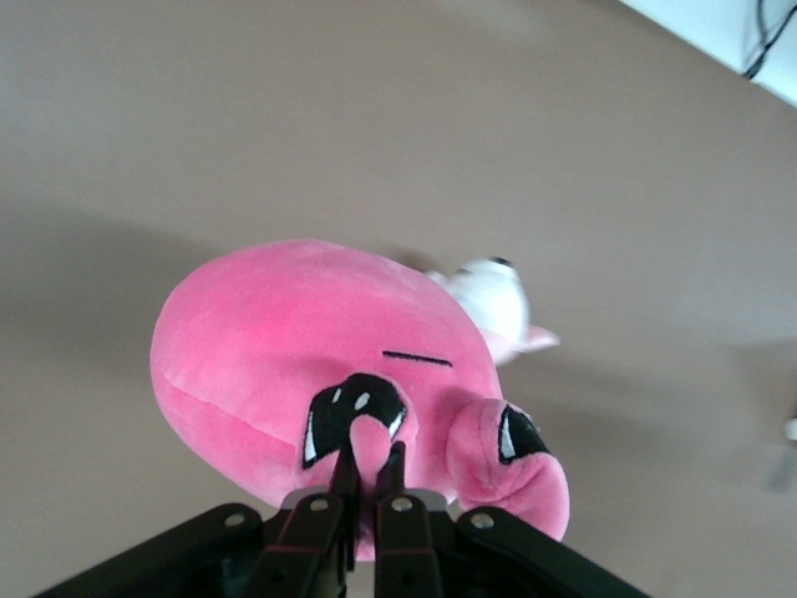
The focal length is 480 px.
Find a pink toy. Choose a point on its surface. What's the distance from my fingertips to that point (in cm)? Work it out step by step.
Where the fingertips would meet: pixel (372, 486), depth ≈ 16.4 cm
Pink toy: pixel (294, 345), depth ≈ 19.3 cm
Forward = object depth - fingertip depth = 19.3 - 16.4 = 2.9 cm
Right of the fingertips ≈ -3.3 cm
Down from the fingertips ≈ -4.6 cm
Distance = √(forward² + right² + down²) = √(2.9² + (-3.3)² + (-4.6)²) = 6.4 cm
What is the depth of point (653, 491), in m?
0.787
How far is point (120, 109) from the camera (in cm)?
47.8
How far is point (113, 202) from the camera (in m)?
0.491
